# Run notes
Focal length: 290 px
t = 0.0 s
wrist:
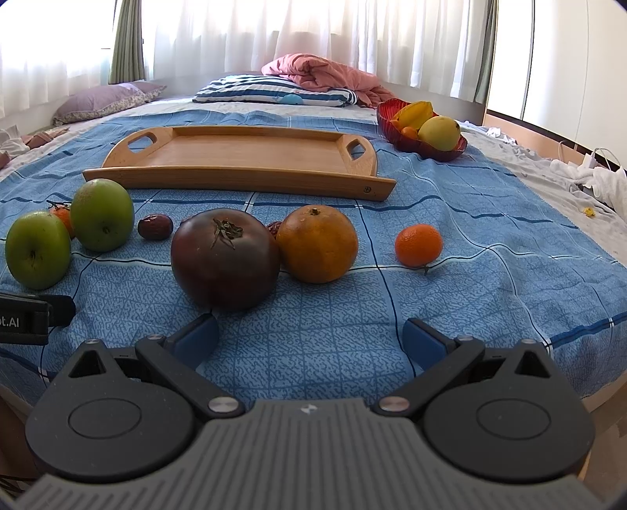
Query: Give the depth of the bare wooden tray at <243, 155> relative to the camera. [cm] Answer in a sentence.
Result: I'd estimate 38.5 cm.
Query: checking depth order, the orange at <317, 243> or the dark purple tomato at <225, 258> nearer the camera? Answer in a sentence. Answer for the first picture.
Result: The dark purple tomato is in front.
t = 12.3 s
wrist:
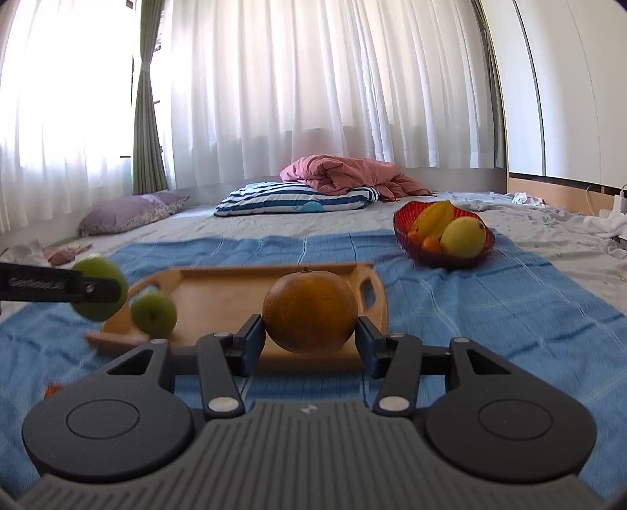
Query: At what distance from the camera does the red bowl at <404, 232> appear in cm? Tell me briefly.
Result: Somewhere near 56.6 cm.
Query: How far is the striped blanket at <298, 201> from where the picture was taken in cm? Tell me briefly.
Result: About 117.2 cm.
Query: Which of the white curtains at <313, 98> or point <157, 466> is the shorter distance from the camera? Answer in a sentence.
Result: The closer one is point <157, 466>.
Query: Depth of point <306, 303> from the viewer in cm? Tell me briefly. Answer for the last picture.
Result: Estimated at 12.4 cm.
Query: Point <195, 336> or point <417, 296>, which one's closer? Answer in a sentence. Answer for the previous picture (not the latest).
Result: The nearer one is point <195, 336>.
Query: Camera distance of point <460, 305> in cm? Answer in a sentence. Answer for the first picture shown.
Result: Its depth is about 16.2 cm.
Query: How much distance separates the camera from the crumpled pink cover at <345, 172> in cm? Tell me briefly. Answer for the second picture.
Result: 117.5 cm or so.
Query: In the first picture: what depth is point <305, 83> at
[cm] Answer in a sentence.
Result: The depth is 107.1 cm.
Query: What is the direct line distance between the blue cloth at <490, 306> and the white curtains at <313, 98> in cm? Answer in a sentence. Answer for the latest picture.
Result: It comes to 157.7 cm.
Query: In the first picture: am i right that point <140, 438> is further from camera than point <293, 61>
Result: no
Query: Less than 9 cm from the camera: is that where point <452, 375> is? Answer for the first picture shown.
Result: yes
